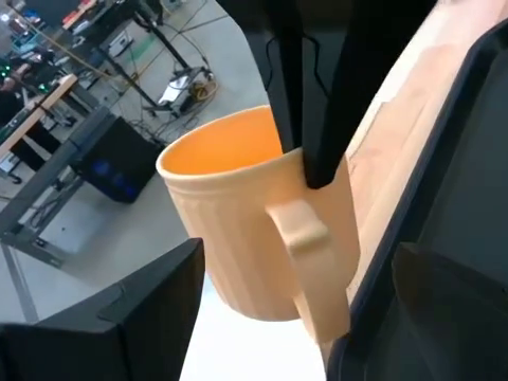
Operator: What lateral correction lines the TCP up with the tray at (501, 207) in centimeters?
Robot: Roughly 18.9 cm to the right.
Operator: What lateral offset separates the cup from the gripper's fingertips in centimeters?
Robot: Something like 0.7 cm to the left.
Operator: Forward distance along the gripper's pointing direction, fingertips to the cup in centimeters?
Robot: I'd say 2.4 cm.
Operator: How far forward until the jaws are level with the tray in centimeters?
Robot: Approx. 17.3 cm.
